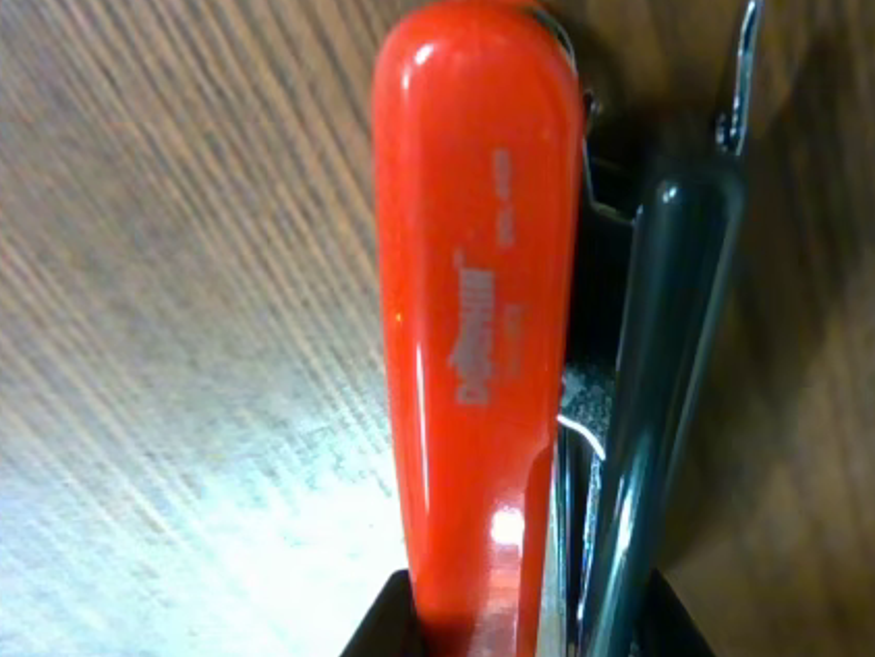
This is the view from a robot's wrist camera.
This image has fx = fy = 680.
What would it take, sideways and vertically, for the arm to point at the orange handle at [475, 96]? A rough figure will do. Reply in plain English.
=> 3mm left and 68mm up, then it's aligned.
